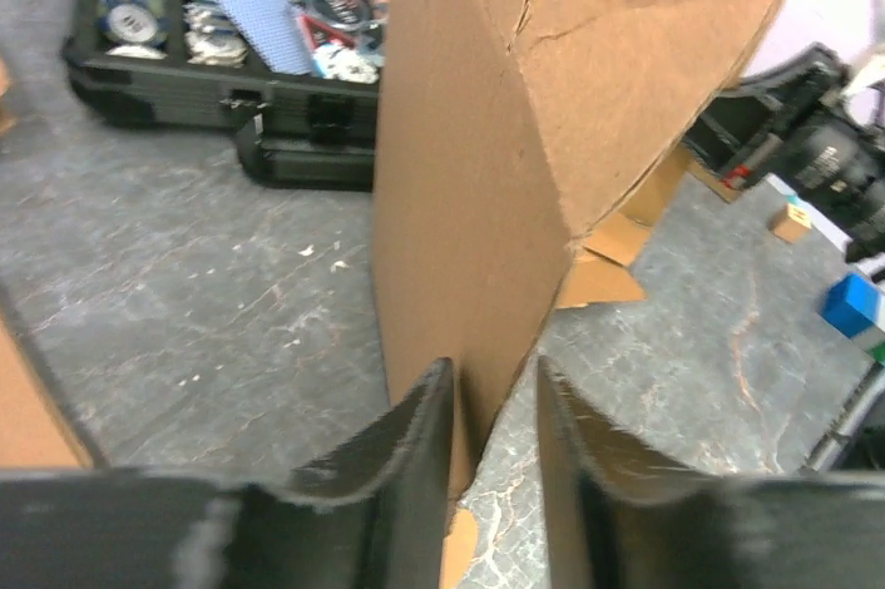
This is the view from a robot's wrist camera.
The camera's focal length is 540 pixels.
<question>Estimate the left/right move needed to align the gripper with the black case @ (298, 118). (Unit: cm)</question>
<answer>15.1 cm to the left.</answer>
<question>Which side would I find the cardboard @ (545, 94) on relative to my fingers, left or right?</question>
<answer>Right.</answer>
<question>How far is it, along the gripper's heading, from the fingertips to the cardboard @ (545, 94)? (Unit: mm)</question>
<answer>Around 20 mm.</answer>
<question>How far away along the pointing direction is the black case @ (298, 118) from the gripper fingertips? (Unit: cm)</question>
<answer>Around 29.2 cm.</answer>
